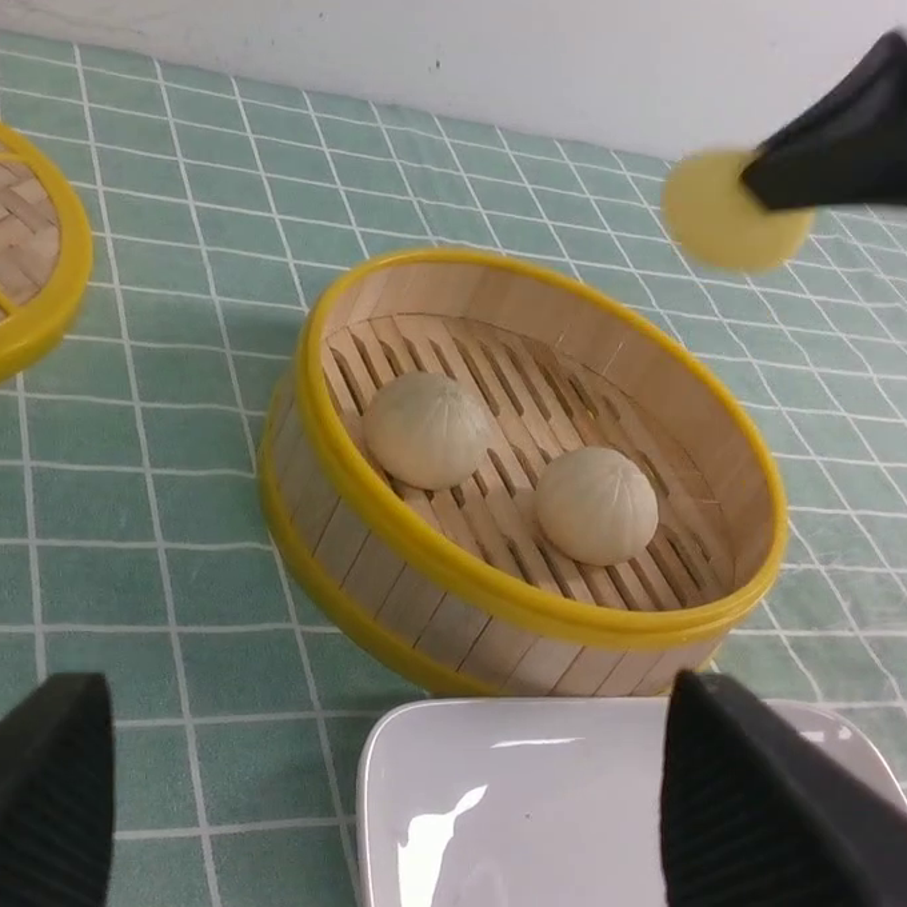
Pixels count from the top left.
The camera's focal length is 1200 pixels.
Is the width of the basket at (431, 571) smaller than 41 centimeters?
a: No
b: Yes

b

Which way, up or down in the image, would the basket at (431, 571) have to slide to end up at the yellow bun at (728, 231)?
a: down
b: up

b

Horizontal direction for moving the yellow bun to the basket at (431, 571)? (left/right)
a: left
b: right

a

